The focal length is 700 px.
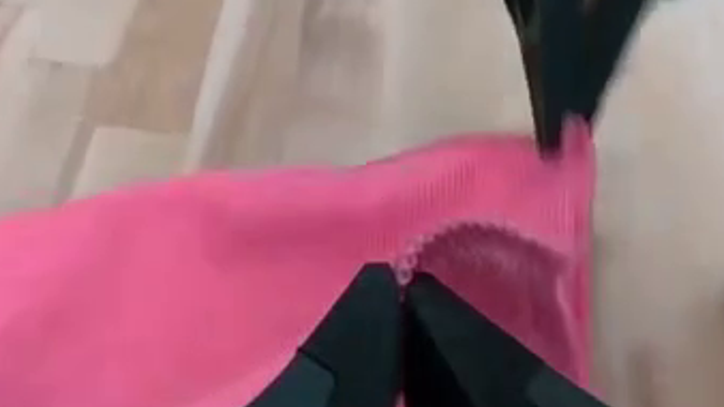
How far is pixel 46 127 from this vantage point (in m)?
0.314

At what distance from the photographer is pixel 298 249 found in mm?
274

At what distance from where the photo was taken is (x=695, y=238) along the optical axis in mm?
323

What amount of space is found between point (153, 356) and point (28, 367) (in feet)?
0.143

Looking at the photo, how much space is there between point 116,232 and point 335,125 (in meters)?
0.115

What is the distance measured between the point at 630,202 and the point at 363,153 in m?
0.128

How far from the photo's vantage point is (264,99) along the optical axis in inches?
13.27

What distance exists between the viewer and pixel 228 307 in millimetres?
265

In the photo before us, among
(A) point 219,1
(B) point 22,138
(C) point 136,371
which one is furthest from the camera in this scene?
(A) point 219,1

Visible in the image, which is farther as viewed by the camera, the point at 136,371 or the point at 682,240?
the point at 682,240

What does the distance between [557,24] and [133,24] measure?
0.242 meters

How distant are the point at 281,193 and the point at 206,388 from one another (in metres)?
0.081

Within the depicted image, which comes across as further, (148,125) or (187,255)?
(148,125)

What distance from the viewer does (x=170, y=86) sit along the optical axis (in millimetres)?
335

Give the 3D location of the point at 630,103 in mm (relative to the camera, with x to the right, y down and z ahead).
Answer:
(140, -52, 364)

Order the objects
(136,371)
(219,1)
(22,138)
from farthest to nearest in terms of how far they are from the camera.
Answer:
(219,1) > (22,138) > (136,371)

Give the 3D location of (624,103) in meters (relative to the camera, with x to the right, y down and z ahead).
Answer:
(0.136, -0.052, 0.363)

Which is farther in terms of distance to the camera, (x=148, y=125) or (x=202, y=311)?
(x=148, y=125)

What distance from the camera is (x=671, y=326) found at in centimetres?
29.8

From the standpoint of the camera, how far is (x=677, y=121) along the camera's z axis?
36.1 centimetres

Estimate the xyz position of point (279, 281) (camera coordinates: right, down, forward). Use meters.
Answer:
(-0.033, 0.030, 0.271)

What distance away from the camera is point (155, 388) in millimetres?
248

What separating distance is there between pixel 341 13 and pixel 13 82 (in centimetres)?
17.1
